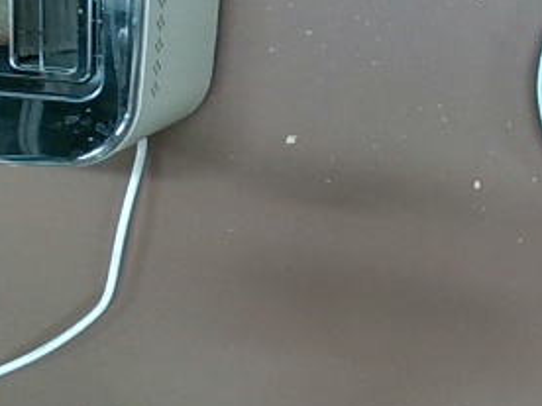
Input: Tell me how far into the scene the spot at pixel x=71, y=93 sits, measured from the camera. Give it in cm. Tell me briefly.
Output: The spot at pixel x=71, y=93 is at a depth of 44cm.
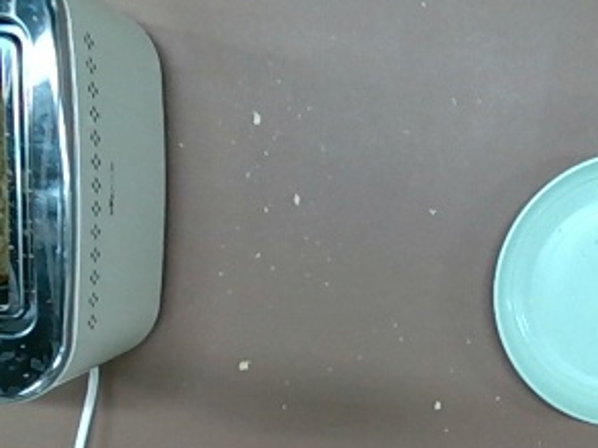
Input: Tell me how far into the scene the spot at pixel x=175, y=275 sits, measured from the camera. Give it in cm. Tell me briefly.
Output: The spot at pixel x=175, y=275 is at a depth of 61cm.
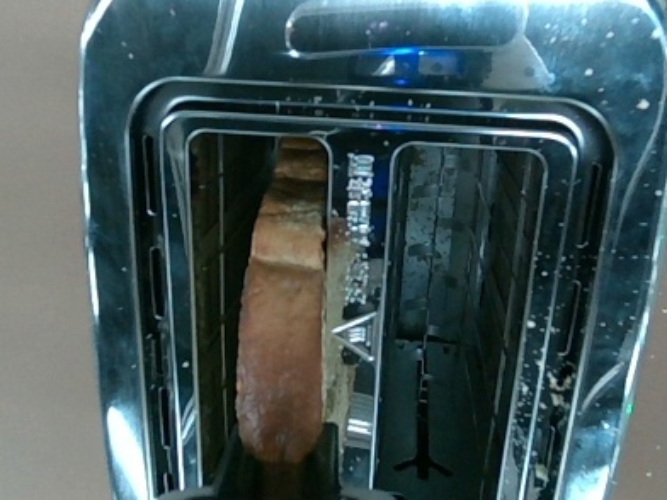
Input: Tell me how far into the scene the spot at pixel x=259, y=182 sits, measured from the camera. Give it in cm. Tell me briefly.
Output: The spot at pixel x=259, y=182 is at a depth of 20cm.
